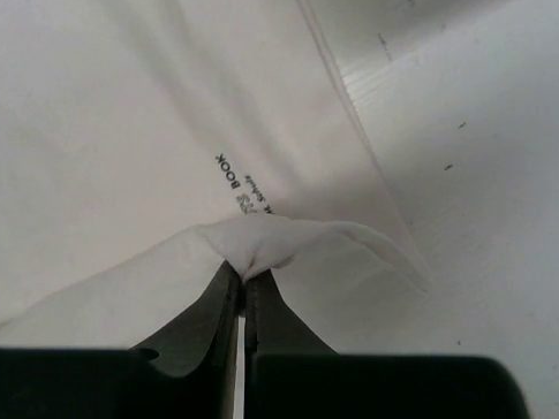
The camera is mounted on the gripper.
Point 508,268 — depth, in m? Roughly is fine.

0.24m

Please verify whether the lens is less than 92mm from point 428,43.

no

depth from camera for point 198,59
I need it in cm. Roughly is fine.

24cm

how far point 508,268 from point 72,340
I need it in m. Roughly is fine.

0.26m

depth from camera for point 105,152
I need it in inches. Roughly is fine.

10in

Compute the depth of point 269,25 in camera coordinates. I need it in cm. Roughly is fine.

23cm

